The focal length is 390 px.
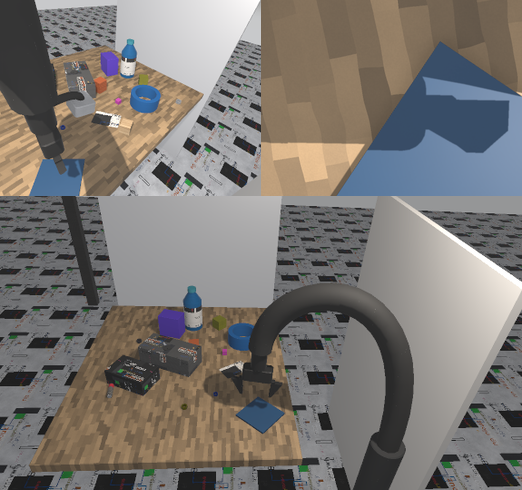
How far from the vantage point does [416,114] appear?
0.17 m

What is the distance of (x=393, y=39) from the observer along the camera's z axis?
16.9 cm

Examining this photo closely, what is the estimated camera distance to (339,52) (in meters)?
0.17

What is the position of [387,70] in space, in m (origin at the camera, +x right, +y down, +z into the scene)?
(-0.002, -0.012, 0.172)

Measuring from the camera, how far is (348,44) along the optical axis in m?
0.17

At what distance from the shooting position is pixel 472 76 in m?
0.16

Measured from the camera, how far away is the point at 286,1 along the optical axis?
0.17 metres

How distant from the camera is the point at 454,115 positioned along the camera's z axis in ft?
0.55

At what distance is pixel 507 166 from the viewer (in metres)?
0.17

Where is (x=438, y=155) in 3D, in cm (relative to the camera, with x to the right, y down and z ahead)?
(2.0, 2.5, 17.1)

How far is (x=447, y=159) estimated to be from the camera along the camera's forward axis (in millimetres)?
171

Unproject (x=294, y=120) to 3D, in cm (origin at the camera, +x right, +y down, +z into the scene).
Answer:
(-4.3, 1.0, 18.1)
